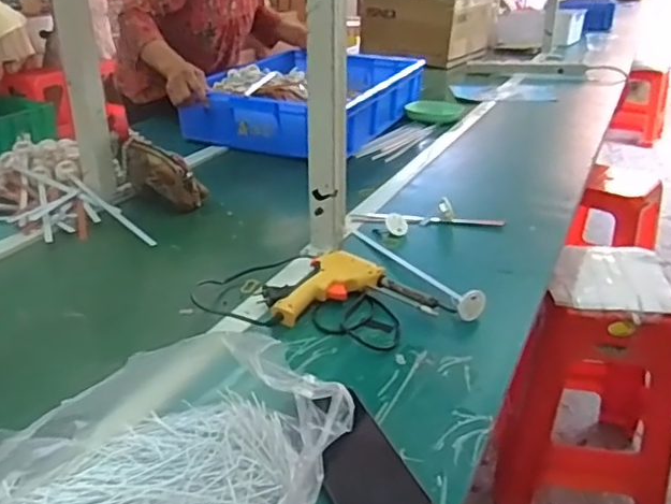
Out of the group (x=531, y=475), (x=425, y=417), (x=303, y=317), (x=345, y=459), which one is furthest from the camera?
(x=531, y=475)

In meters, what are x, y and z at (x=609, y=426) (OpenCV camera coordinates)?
(0.758, 0.482, 1.776)

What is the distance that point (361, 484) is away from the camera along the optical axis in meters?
0.539

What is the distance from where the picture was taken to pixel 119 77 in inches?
73.51

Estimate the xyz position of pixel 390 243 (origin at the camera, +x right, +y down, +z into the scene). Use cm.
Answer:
(8.7, -1.4, 101.4)

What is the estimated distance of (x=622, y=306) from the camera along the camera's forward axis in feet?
4.362

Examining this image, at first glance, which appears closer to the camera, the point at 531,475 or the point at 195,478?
the point at 195,478

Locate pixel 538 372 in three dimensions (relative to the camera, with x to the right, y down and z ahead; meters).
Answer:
(0.445, 0.264, 1.406)

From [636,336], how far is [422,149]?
0.621 meters

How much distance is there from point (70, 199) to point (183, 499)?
831 mm

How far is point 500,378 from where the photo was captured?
0.703 m

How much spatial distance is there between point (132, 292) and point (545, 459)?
1011mm

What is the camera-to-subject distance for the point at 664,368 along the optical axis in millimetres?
1298

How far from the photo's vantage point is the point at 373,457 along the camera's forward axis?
1.858ft

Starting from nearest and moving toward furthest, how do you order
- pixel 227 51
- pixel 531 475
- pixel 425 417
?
pixel 425 417
pixel 531 475
pixel 227 51

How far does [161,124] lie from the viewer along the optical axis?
74.83 inches

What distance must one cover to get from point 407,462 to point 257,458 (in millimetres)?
165

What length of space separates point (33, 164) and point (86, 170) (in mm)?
187

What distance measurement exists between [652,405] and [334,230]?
845 mm

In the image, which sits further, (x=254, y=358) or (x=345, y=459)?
(x=345, y=459)

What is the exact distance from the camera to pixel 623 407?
172.4 cm

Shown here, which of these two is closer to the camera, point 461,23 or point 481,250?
point 481,250

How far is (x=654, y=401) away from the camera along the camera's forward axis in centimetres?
133.9
